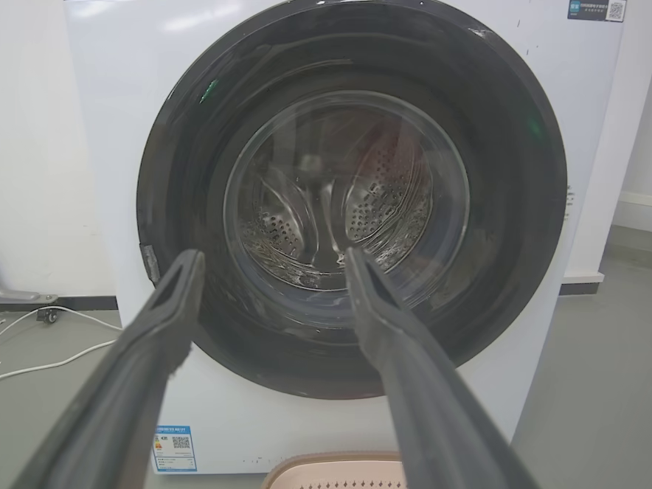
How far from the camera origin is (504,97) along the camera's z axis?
0.392 m

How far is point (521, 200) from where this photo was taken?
0.445m

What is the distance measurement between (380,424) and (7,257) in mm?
1185

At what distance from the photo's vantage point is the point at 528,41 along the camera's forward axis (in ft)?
1.336

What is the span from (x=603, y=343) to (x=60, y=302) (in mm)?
1618

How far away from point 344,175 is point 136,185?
26.1 centimetres

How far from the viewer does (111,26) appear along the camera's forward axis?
34.7 centimetres

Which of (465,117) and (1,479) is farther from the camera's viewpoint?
(1,479)

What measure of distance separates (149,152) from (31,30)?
0.827m

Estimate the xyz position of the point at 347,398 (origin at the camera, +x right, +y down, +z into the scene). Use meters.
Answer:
(0.029, 0.217, 0.521)

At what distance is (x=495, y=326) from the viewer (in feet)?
1.630

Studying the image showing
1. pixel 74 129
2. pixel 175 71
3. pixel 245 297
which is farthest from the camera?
pixel 74 129

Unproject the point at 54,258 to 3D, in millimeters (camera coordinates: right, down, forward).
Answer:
(-849, 45, 1040)

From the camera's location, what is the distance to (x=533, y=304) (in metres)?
0.542

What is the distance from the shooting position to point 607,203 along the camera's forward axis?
46.95 inches

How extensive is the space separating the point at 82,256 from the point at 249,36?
1.014 metres

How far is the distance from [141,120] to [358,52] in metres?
0.246

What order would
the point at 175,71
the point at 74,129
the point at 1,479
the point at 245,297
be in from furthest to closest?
the point at 74,129, the point at 1,479, the point at 245,297, the point at 175,71

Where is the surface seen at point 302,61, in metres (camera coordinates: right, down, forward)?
(-0.025, -0.186, 0.364)

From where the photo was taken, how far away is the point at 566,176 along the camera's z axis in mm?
428

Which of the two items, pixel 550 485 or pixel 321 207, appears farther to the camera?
pixel 550 485

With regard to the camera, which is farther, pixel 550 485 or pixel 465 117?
pixel 550 485

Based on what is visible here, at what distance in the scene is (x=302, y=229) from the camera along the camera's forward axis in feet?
1.660
